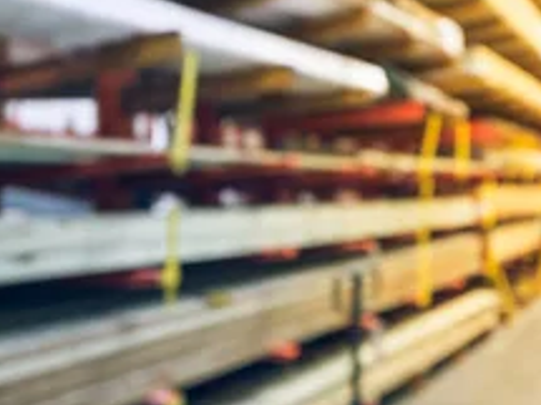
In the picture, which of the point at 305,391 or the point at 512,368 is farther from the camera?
the point at 512,368

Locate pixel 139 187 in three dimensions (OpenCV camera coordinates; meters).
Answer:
(-0.67, -0.10, 3.76)

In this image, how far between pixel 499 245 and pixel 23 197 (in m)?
4.60

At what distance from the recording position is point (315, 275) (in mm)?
3445

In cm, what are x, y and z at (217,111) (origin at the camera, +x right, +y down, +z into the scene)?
(-28, -57, 397)

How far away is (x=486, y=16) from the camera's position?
4696 millimetres

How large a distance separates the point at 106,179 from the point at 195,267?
3.24 ft

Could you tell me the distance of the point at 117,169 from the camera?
271 centimetres

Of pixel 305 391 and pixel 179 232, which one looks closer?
pixel 179 232

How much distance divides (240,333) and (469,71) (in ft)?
9.16

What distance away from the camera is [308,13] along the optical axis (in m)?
3.21

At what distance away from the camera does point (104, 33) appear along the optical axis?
7.92 ft

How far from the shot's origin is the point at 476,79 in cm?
473

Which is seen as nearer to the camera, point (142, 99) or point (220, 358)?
point (220, 358)

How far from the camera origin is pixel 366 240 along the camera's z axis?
4.46 metres

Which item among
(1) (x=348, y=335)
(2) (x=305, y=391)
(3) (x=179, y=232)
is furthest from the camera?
(1) (x=348, y=335)

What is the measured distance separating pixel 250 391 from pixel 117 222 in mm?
1272

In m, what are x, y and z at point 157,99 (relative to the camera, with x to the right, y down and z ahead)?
(-0.53, -0.54, 3.36)

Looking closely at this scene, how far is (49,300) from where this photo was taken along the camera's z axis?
3.00m

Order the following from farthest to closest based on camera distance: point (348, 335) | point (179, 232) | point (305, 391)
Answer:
point (348, 335), point (305, 391), point (179, 232)

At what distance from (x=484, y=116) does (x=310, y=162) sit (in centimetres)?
454

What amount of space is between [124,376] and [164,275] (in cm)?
44

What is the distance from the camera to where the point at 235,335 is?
2913 mm
